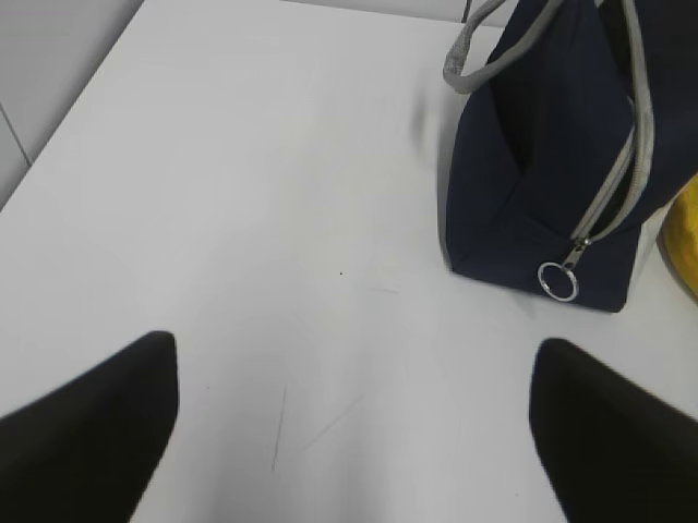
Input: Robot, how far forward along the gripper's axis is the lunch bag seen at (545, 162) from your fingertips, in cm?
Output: 22.4
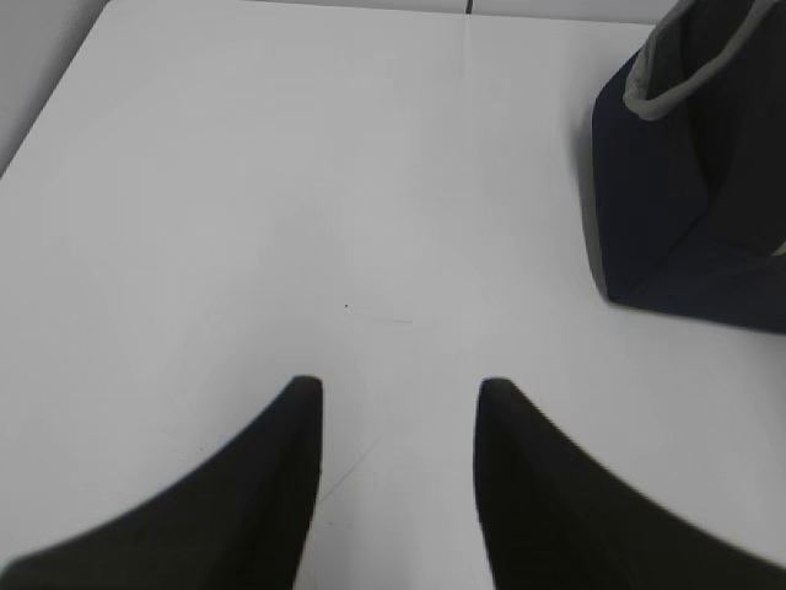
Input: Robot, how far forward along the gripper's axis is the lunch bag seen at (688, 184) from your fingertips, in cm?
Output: 26.4
